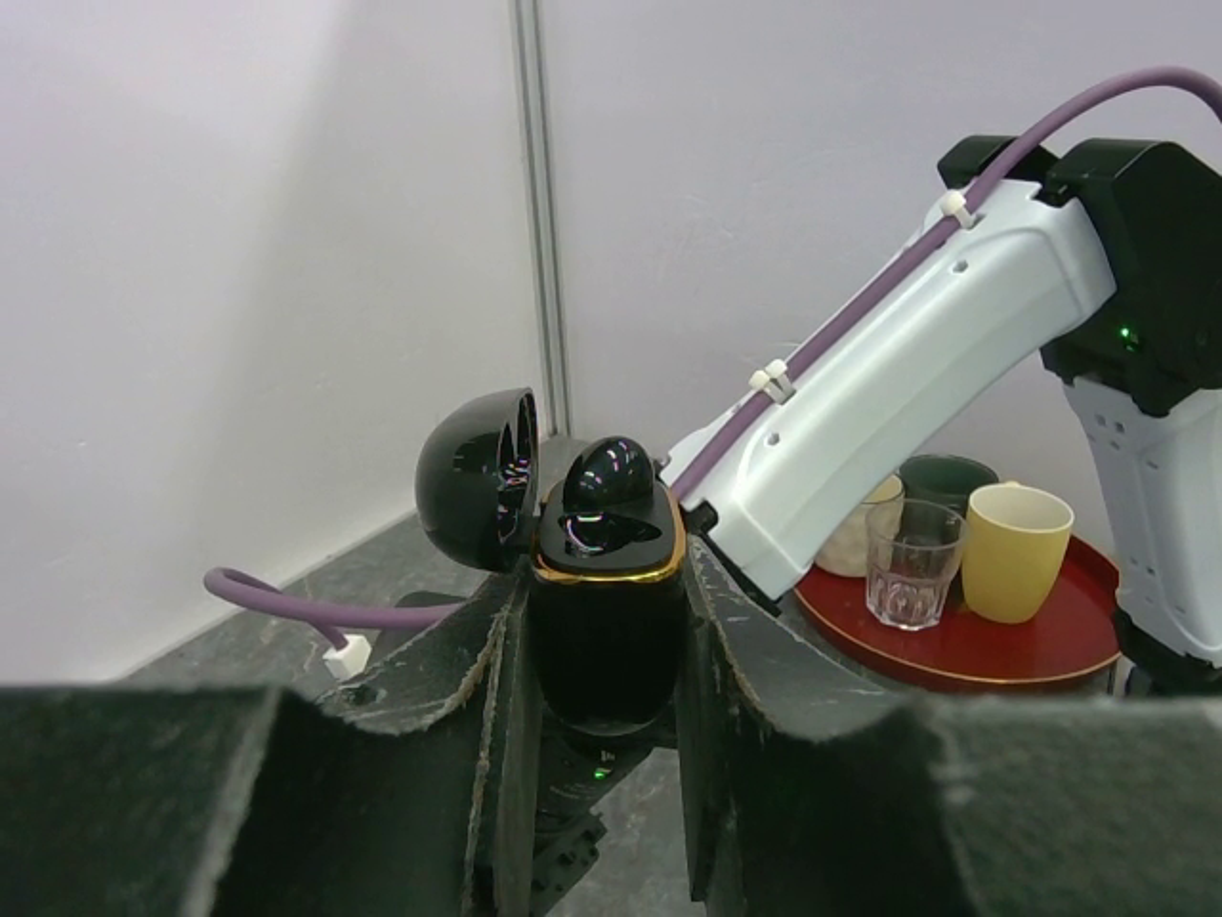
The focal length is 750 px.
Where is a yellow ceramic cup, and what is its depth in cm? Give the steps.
Location: (1020, 524)
Endpoints: (994, 619), (1027, 487)
Size in pixels = sqrt((1027 - 994)^2 + (619 - 487)^2) = 136 px
Real size: about 11.8 cm
Depth = focal length * real size / size in pixels = 750 * 11.8 / 136 = 65.1 cm
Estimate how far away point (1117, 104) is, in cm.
62.9
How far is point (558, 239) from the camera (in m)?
1.003
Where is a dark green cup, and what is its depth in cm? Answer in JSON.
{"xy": [940, 478], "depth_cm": 72.8}
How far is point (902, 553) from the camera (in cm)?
63.2
